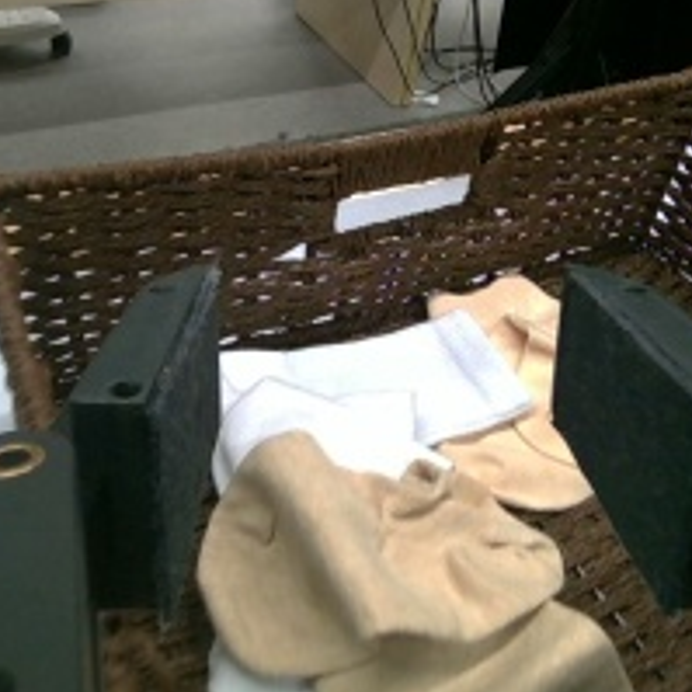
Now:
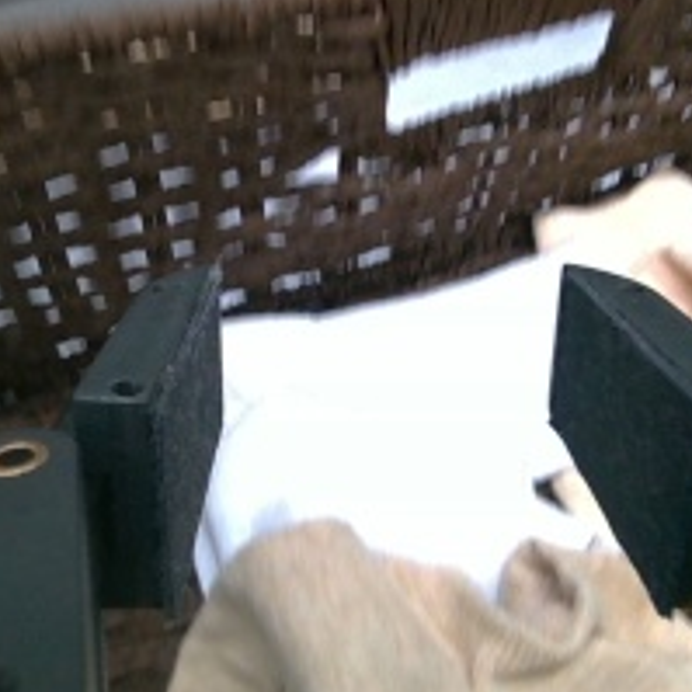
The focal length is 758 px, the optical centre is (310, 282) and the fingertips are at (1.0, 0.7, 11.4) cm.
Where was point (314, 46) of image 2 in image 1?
[297, 182]
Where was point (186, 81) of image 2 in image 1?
[224, 197]
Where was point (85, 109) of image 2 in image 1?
[168, 210]
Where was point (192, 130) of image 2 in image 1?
[224, 226]
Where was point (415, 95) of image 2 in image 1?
[353, 214]
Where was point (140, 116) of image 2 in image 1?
[197, 216]
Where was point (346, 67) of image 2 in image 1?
[314, 195]
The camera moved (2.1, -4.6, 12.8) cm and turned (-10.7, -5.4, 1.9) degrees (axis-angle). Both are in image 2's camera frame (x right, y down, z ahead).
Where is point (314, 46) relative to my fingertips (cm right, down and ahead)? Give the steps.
Same point in image 1: (297, 182)
Lens distortion: small
Corrected for the turn = (297, 182) rotated by (10.7, 5.4, -1.9) degrees = (364, 31)
Parallax in x = 364 - 314 = 50 px
Pixels from centre = 364 - 310 = 54 px
Depth = (focal length × move right - pixels from centre × move ahead) / parallax = (758 × 2.1 - 54 × 12.8) / 50 = (1591.8 - 691.2) / 50 = 900.6 / 50 = 18.0 cm
Right of the camera = (x - centre x) × depth / focal length = (314 - 310) × 18.0 / 758 = 0.1 cm
Down from the camera = (y - centre y) × depth / focal length = (46 - 282) × 18.0 / 758 = -5.6 cm
From the fingertips = (right, down, depth) - fingertips = (0.1, -5.6, 18.0) - (1.0, 0.7, 11.4) = (-0.9, -6.3, 6.6) cm
Between the fingers? no
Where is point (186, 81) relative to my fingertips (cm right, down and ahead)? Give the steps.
Same point in image 1: (224, 197)
Lens distortion: small
Corrected for the turn = (224, 197) rotated by (10.7, 5.4, -1.9) degrees = (289, 52)
Parallax in x = 289 - 186 = 103 px
Pixels from centre = 289 - 310 = -21 px
Depth = (focal length × move right - pixels from centre × move ahead) / parallax = (758 × 2.1 - (-21) × 12.8) / 103 = (1591.8 - (-268.8)) / 103 = 1860.6 / 103 = 18.1 cm
Right of the camera = (x - centre x) × depth / focal length = (186 - 310) × 18.1 / 758 = -3.0 cm
Down from the camera = (y - centre y) × depth / focal length = (81 - 282) × 18.1 / 758 = -4.8 cm
From the fingertips = (right, down, depth) - fingertips = (-3.0, -4.8, 18.1) - (1.0, 0.7, 11.4) = (-4.0, -5.5, 6.7) cm
Between the fingers? no
